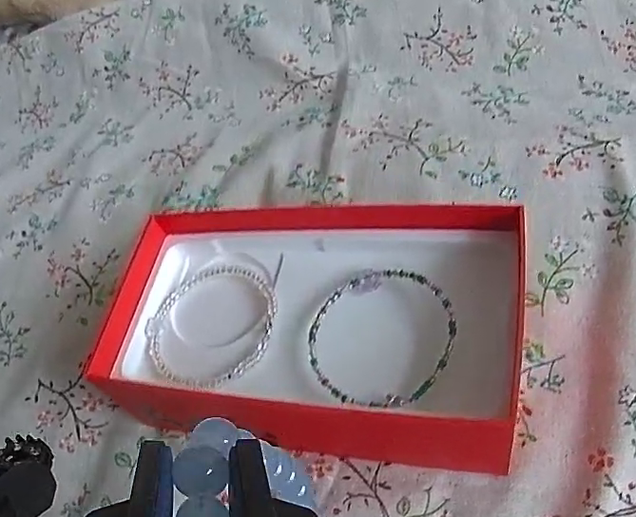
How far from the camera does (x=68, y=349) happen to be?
31.4 cm

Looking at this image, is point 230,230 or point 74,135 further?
point 74,135

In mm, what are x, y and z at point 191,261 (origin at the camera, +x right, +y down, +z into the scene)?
(-64, 1, 292)

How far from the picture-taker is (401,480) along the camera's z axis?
23.3cm

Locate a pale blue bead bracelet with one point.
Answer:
(212, 478)

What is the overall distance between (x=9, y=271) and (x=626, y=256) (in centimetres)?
38.8

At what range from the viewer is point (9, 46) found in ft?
1.78

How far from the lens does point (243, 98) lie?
0.45m

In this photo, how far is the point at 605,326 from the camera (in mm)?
250

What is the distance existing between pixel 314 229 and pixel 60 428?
0.562ft

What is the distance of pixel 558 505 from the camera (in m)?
0.21

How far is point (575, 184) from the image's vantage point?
11.86 inches

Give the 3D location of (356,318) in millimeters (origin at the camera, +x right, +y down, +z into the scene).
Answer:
(16, 25, 245)

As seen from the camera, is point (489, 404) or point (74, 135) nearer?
point (489, 404)

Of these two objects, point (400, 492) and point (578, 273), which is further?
point (578, 273)

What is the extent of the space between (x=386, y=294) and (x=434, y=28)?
26.7 cm

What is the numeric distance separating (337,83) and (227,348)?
0.25m

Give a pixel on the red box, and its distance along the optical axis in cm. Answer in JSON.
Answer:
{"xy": [317, 421], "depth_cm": 21.4}

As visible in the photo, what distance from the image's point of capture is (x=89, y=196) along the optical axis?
1.323ft
